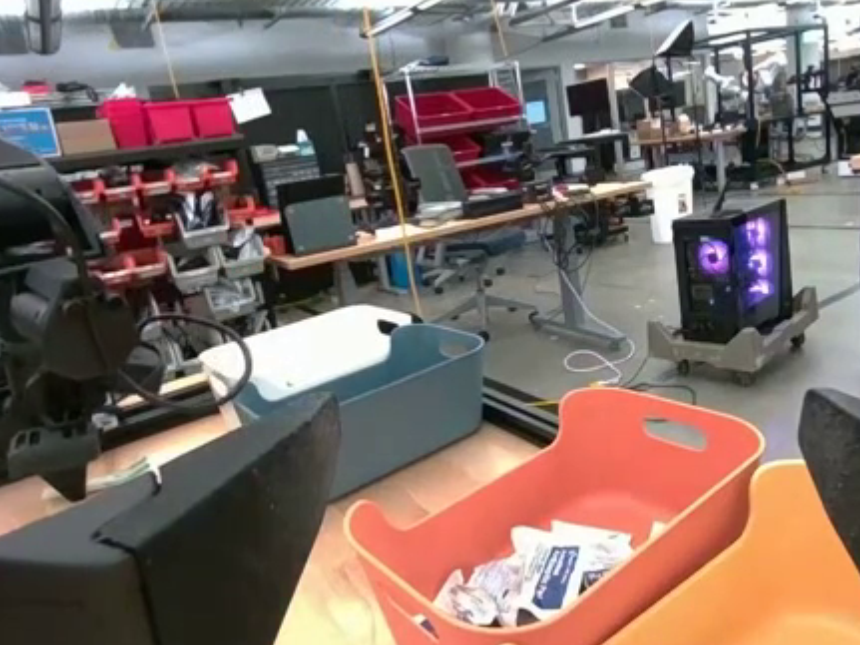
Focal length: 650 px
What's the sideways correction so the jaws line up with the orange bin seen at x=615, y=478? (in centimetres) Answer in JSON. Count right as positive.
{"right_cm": 6.4}
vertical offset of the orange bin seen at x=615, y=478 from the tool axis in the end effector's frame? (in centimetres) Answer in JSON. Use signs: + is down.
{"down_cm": 21.0}
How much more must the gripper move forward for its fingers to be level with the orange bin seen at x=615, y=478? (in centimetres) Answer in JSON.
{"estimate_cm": 27.5}
